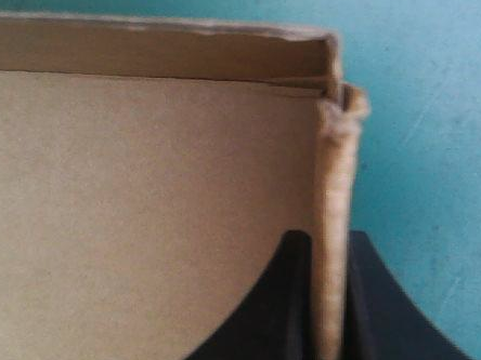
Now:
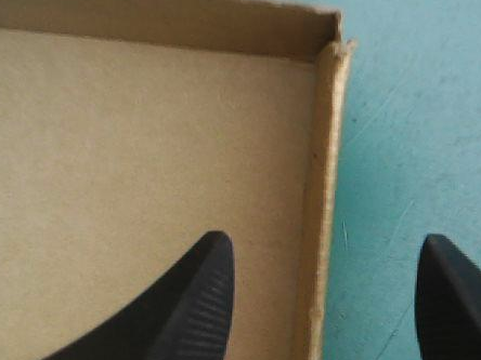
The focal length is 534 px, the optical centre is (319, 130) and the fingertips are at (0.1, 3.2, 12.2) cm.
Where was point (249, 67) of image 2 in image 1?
[210, 99]
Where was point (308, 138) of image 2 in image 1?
[302, 199]
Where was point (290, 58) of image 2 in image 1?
[269, 84]
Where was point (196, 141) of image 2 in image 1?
[143, 209]
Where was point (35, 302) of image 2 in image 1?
out of view
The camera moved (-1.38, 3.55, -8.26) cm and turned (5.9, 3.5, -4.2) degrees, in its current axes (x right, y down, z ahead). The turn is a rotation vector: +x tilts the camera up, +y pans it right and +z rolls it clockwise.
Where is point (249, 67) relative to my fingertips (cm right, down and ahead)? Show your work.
Same point in image 1: (210, 99)
Lens distortion: small
Corrected for the turn = (210, 99) rotated by (-5.9, -3.5, 4.2) degrees = (176, 145)
Parallax in y = 145 − 67 = 78 px
Pixels from centre = 145 − 130 = 15 px
Depth = (focal length × move down − pixels from centre × move ahead) / parallax = (534 × 3.55 − 15 × (-8.26)) / 78 = (1895.7 − (-123.9)) / 78 = 2019.6 / 78 = 25.9 cm
Right of the camera = (x − centre x) × depth / focal length = (249 − 319) × 25.9 / 534 = -3.4 cm
Down from the camera = (y − centre y) × depth / focal length = (67 − 130) × 25.9 / 534 = -3.1 cm
Offset = (right, down, depth) − fingertips = (-3.4, -3.1, 25.9) − (0.1, 3.2, 12.2) = (-3.5, -6.3, 13.7) cm
Would closing now pinch that exact spot? no
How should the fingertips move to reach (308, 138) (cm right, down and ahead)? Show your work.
Same point in image 1: (302, 199)
Lens distortion: small
Corrected for the turn = (302, 199) rotated by (-5.9, -3.5, 4.2) degrees = (261, 254)
Parallax in y = 254 − 138 = 116 px
Pixels from centre = 254 − 130 = 124 px
Depth = (focal length × move down − pixels from centre × move ahead) / parallax = (534 × 3.55 − 124 × (-8.26)) / 116 = (1895.7 − (-1024.24)) / 116 = 2919.94 / 116 = 25.2 cm
Right of the camera = (x − centre x) × depth / focal length = (308 − 319) × 25.2 / 534 = -0.5 cm
Down from the camera = (y − centre y) × depth / focal length = (138 − 130) × 25.2 / 534 = 0.4 cm
Offset = (right, down, depth) − fingertips = (-0.5, 0.4, 25.2) − (0.1, 3.2, 12.2) = (-0.6, -2.8, 13.0) cm
Would closing now pinch that exact spot? no
